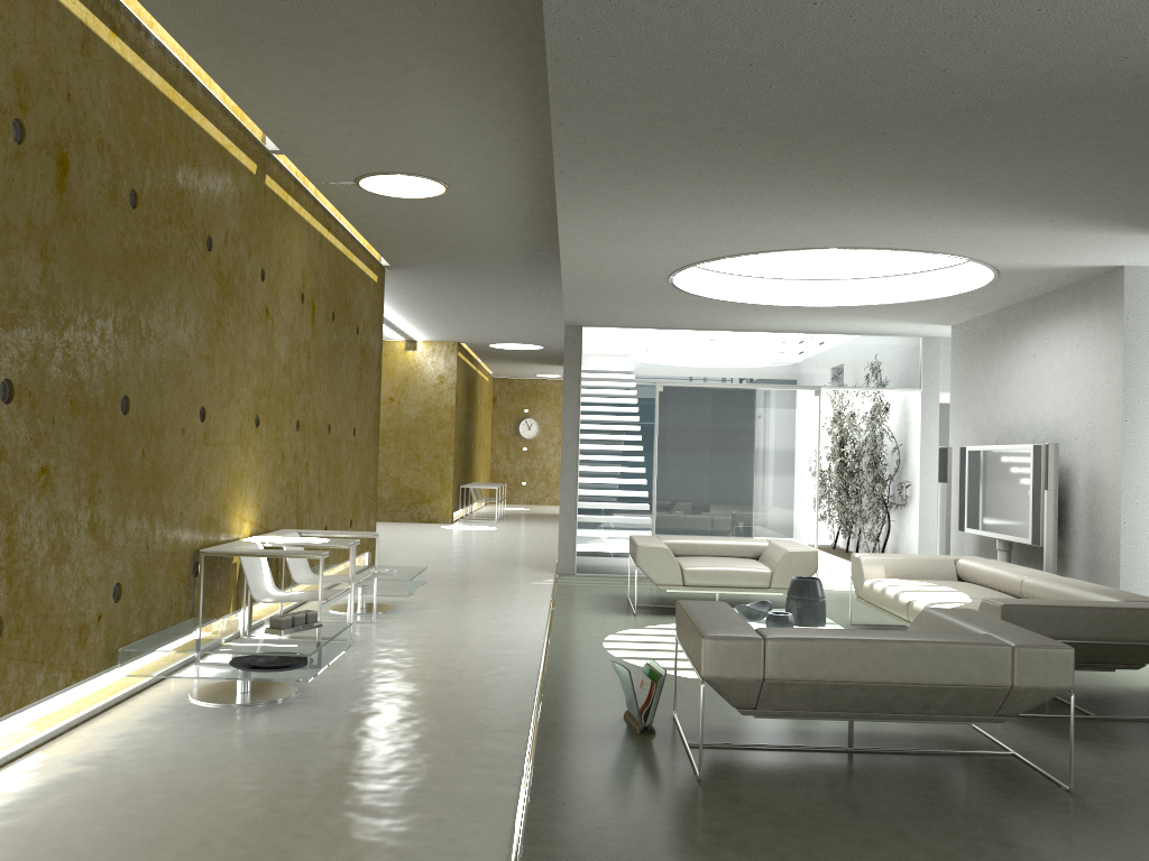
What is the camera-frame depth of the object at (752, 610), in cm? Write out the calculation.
Opposite edges: (737, 612), (772, 604)
Actual span parallel to the image plane ≈ 23.9 cm
Span in pixels = √((772 - 737)² + (612 - 604)²) = 36 px
Focal length ≈ 1000 px
Distance from the camera = focal length · actual span / span in pixels = 1000 · 23.9 / 36 = 663.9 cm
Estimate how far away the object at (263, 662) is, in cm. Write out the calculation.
Opposite edges: (229, 662), (307, 662)
Actual span parallel to the image plane ≈ 38.7 cm
Span in pixels = 307 - 229 = 78 px
Distance from the camera = focal length · actual span / span in pixels = 1000 · 38.7 / 78 = 496.2 cm
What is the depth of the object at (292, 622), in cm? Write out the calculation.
Opposite edges: (266, 630), (319, 623)
Actual span parallel to the image plane ≈ 28.6 cm
Span in pixels = √((319 - 266)² + (630 - 623)²) = 53 px
Distance from the camera = focal length · actual span / span in pixels = 1000 · 28.6 / 53 = 539.6 cm
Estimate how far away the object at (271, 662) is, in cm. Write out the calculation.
Opposite edges: (239, 662), (302, 662)
Actual span parallel to the image plane ≈ 31.2 cm
Span in pixels = 302 - 239 = 63 px
Distance from the camera = focal length · actual span / span in pixels = 1000 · 31.2 / 63 = 495.2 cm
